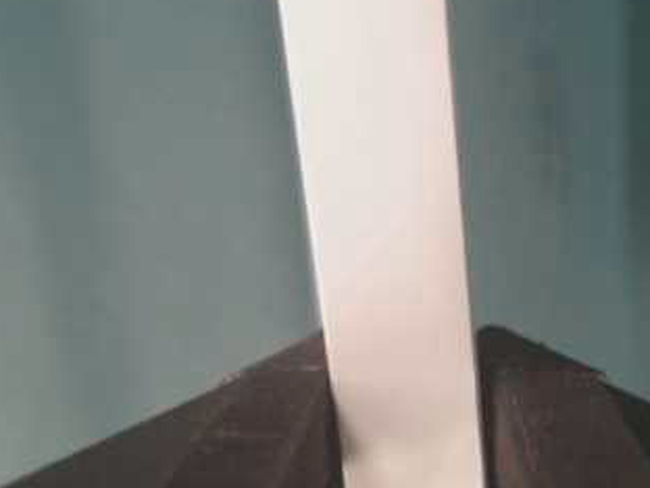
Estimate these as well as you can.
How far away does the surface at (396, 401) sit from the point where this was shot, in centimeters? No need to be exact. 13 cm
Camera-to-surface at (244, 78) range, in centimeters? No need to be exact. 34 cm
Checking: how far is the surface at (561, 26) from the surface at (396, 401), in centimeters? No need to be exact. 21 cm
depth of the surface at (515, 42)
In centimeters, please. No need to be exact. 33 cm
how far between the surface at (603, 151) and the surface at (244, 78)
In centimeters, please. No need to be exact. 9 cm
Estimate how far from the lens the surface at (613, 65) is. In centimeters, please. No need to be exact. 33 cm
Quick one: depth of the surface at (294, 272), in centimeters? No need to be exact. 35 cm
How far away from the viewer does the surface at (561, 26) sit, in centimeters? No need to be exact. 32 cm
